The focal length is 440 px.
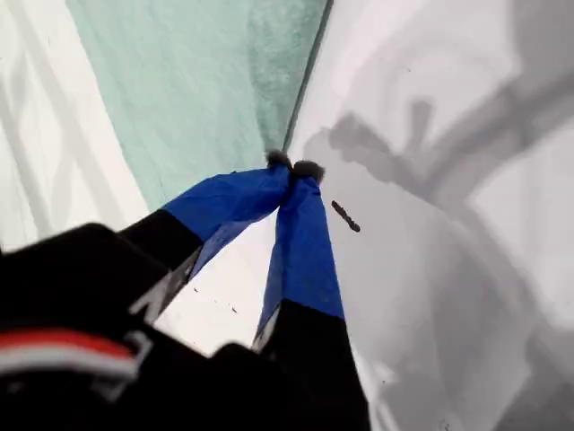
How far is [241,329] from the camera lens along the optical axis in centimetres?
22.1

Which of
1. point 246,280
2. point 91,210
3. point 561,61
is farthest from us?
point 91,210

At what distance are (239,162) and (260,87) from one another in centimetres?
3.5

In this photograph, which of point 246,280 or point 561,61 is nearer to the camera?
point 561,61

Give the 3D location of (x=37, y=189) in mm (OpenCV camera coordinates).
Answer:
(-209, -22, 375)

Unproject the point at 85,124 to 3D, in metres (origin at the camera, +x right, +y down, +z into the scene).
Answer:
(-0.127, -0.058, 0.282)

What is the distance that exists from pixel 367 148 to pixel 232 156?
64 millimetres

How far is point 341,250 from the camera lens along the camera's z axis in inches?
6.55

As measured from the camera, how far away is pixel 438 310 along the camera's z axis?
0.14 meters

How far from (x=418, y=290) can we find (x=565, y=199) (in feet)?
0.17

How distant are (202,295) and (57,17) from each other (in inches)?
7.65

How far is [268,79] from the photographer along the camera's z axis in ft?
0.53

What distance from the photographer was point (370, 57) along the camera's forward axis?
0.14 m

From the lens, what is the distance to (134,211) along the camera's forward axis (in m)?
0.27

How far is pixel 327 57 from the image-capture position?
0.496 feet

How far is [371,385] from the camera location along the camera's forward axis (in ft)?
0.56

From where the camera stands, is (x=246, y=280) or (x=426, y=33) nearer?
(x=426, y=33)

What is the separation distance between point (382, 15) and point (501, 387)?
0.389 feet

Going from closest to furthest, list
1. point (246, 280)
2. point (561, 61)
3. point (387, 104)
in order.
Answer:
point (561, 61)
point (387, 104)
point (246, 280)

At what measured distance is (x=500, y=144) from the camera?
120mm

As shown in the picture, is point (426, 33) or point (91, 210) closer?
point (426, 33)

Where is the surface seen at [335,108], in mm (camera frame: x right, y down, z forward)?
(18, -38, 154)

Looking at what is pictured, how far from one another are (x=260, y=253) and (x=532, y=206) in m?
0.11
